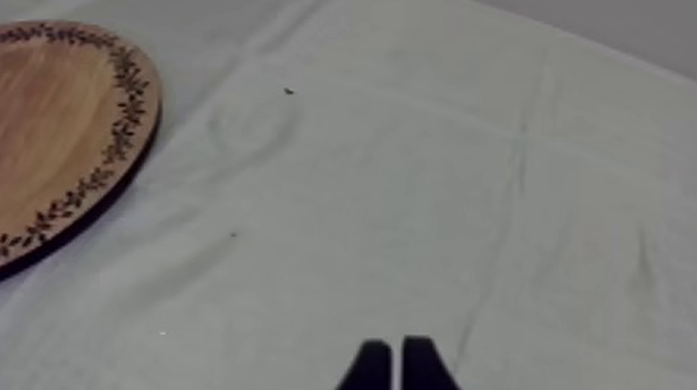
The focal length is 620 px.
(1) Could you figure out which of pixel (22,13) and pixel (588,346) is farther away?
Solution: pixel (22,13)
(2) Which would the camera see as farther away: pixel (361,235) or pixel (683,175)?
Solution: pixel (683,175)
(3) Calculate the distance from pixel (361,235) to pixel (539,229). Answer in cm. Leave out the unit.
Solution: 11.1
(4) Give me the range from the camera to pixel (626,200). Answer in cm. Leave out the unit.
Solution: 39.9
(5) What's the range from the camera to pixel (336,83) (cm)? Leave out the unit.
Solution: 44.9
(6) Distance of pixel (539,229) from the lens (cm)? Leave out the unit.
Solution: 36.7
